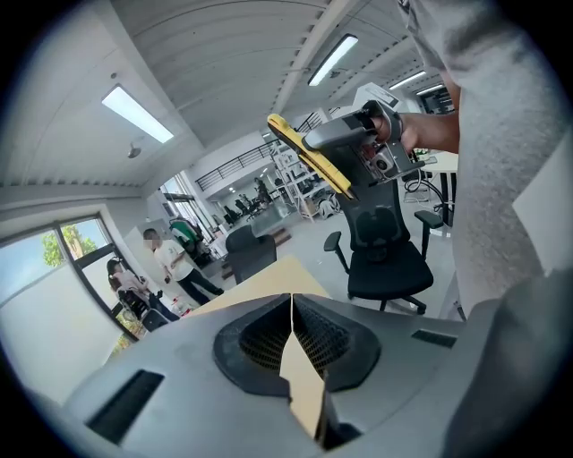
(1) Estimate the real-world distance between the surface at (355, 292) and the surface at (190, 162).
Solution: 3.88 m
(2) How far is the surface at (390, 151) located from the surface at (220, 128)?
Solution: 3.46 m
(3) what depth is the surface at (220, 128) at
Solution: 2.37 m
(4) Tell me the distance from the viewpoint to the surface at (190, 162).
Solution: 2.62 m
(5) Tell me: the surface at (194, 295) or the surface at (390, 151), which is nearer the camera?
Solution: the surface at (390, 151)
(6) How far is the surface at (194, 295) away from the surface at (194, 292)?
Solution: 0.06 m
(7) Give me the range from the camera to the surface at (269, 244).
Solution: 1.00 m
